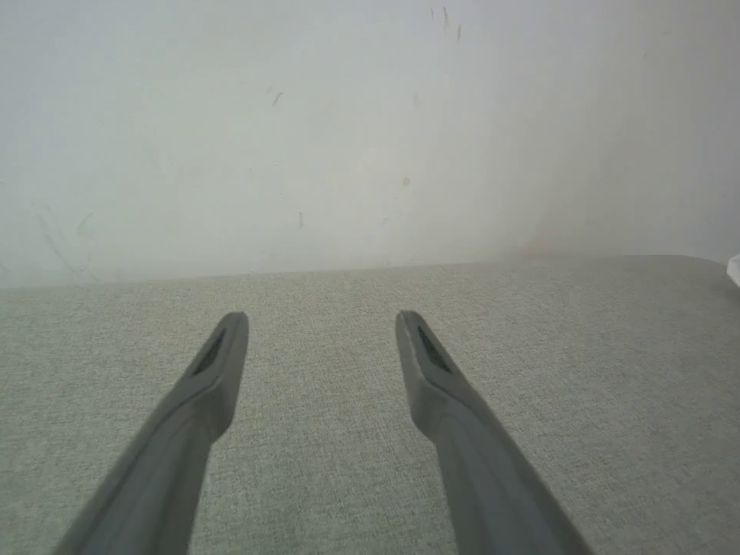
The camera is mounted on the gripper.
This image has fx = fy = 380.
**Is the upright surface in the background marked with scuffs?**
Yes, several scuff marks are visible on it.

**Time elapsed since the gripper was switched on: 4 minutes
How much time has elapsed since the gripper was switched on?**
The gripper was switched on 4 minutes ago.

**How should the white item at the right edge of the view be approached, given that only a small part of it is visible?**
The camera should first be moved to the right so that the whole item can be seen before any grasp is attempted.

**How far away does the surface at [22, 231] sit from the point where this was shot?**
As far as I can tell, the surface at [22, 231] is 0.331m from the camera.

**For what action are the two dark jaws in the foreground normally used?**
Gripping

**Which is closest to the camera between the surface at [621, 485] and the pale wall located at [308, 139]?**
Of the two, the surface at [621, 485] and the pale wall located at [308, 139], the one nearest the camera is the surface at [621, 485].

